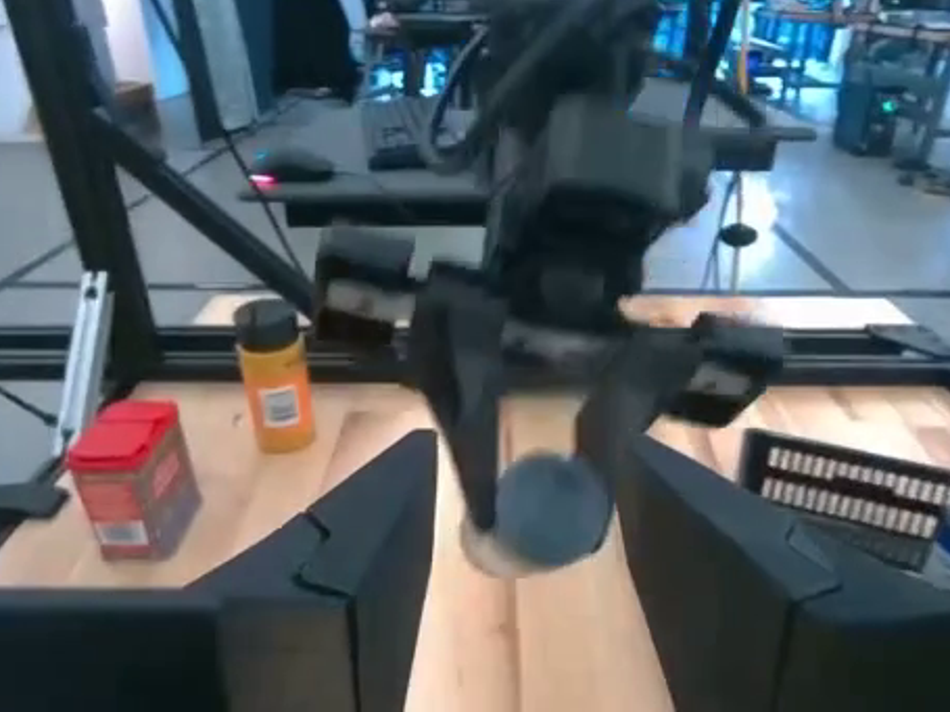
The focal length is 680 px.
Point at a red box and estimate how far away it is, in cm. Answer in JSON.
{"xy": [128, 460], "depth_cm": 39.2}
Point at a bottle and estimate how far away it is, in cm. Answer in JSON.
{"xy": [270, 349], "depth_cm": 48.2}
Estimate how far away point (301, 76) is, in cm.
445.3
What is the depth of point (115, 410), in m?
0.43
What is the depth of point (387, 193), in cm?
91.8
